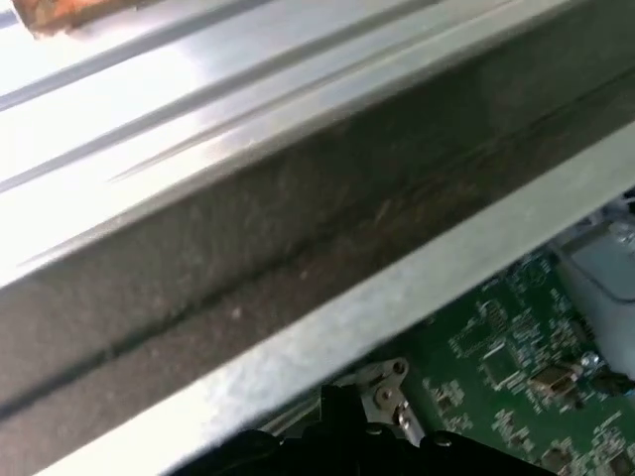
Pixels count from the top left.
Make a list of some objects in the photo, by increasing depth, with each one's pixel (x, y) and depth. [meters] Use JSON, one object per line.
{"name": "silver metal bracket", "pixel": [379, 385], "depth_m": 0.174}
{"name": "green circuit board", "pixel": [507, 366], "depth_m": 0.189}

